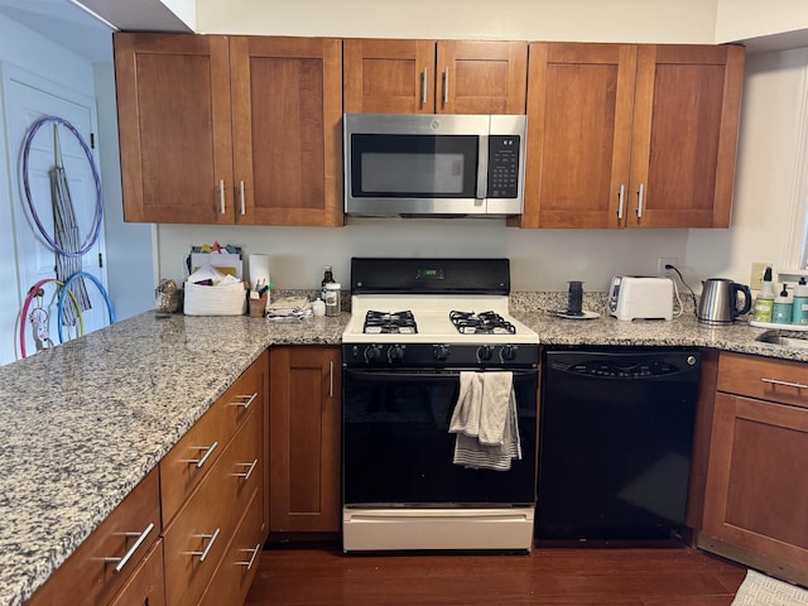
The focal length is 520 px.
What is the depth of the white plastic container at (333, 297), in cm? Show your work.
Opposite edges: (332, 282), (332, 316)
Real size ≈ 15.7 cm
Size in pixels = 316 − 282 = 34 px
Distance = focal length × real size ÷ size in pixels = 520 × 15.7 ÷ 34 = 240.1 cm
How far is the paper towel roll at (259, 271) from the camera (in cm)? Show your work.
Opposite edges: (258, 254), (259, 288)
Real size ≈ 16.5 cm
Size in pixels = √((259 − 258)² + (288 − 254)²) = 34 px
Distance = focal length × real size ÷ size in pixels = 520 × 16.5 ÷ 34 = 252.4 cm
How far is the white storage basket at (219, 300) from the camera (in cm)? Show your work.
Opposite edges: (183, 298), (246, 299)
Real size ≈ 28.2 cm
Size in pixels = √((246 − 183)² + (299 − 298)²) = 63 px
Distance = focal length × real size ÷ size in pixels = 520 × 28.2 ÷ 63 = 232.8 cm
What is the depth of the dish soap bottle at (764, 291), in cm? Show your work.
Opposite edges: (768, 265), (761, 322)
Real size ≈ 25.3 cm
Size in pixels = √((768 − 761)² + (322 − 265)²) = 57 px
Distance = focal length × real size ÷ size in pixels = 520 × 25.3 ÷ 57 = 230.8 cm
